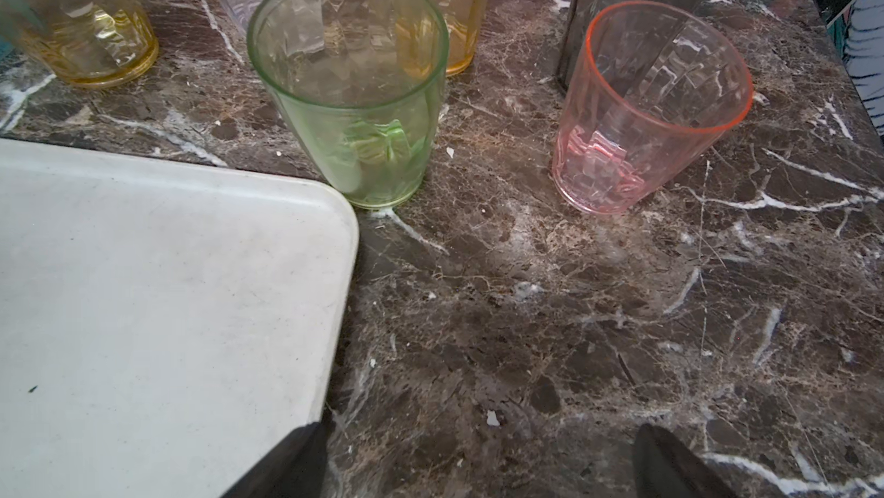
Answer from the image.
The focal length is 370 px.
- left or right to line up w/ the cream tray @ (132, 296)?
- left
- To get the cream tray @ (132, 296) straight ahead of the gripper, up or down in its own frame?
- down
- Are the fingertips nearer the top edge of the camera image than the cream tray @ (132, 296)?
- no
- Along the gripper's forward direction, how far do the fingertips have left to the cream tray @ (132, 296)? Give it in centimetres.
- 9.3 cm
